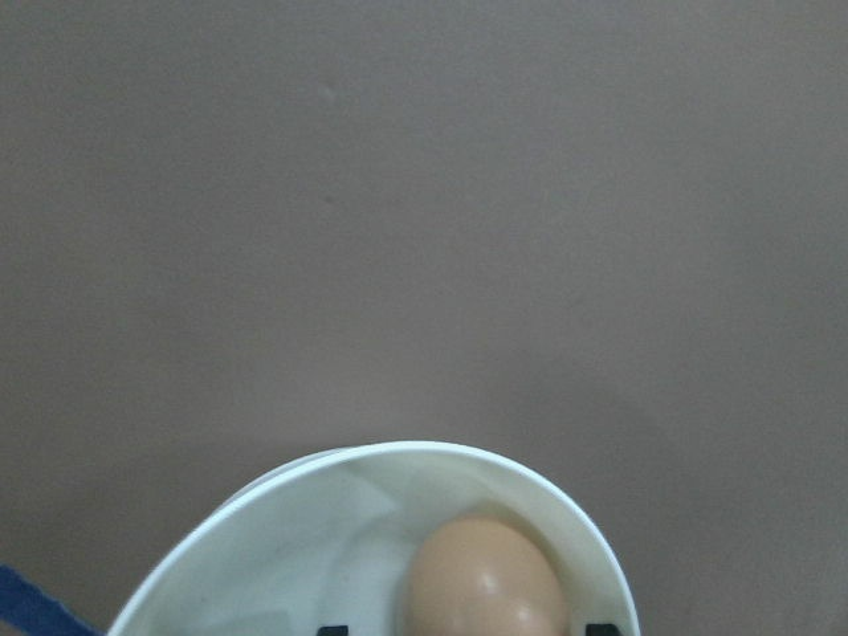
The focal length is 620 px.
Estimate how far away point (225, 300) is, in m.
0.158
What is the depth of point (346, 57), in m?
0.165
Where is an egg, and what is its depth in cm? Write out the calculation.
Position in the image: (484, 578)
Edges: (406, 575), (555, 575)
Span in the image = 555 − 406 = 149 px
Real span ≈ 3.9 cm
Distance from the camera = focal length × real span / span in the image = 620 × 3.9 / 149 = 16.2 cm
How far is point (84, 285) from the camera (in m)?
0.147
